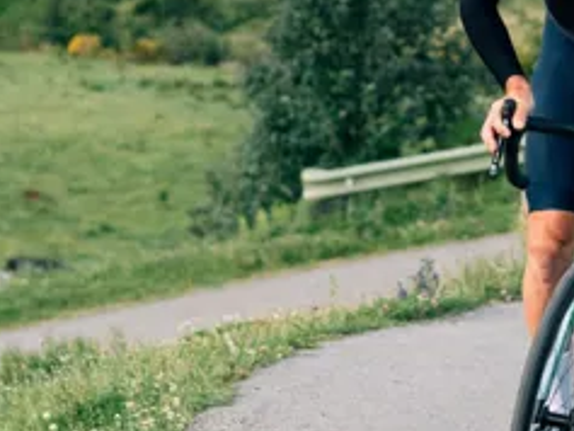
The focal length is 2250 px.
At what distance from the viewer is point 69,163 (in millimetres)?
53948

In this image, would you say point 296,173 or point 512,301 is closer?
point 512,301

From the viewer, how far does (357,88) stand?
30635 mm

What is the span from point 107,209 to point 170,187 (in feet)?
7.39

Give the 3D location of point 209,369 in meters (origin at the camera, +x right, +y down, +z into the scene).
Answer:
(-0.36, 0.72, 10.51)

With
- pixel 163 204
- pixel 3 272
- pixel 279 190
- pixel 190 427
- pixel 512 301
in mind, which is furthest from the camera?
pixel 163 204

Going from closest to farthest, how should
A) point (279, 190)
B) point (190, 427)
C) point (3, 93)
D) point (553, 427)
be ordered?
point (553, 427) < point (190, 427) < point (279, 190) < point (3, 93)

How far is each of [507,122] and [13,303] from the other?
18.1 metres

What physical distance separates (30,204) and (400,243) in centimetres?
2623

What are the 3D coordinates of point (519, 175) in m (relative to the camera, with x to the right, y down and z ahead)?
(0.69, -0.12, 6.68)

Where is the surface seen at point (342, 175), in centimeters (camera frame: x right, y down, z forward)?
(64, -46, 2574)

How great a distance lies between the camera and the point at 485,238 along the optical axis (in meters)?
24.0

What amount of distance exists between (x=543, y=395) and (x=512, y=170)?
69 cm

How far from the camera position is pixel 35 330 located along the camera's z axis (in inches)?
870

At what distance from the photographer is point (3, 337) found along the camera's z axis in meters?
22.3

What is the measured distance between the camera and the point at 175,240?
42730 millimetres

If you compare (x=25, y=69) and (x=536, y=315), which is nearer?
(x=536, y=315)

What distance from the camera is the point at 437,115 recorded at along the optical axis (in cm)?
3060

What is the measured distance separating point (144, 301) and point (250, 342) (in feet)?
36.4

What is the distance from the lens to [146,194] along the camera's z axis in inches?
1972

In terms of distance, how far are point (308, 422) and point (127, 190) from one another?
137ft

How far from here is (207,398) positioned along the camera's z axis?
9.73 m
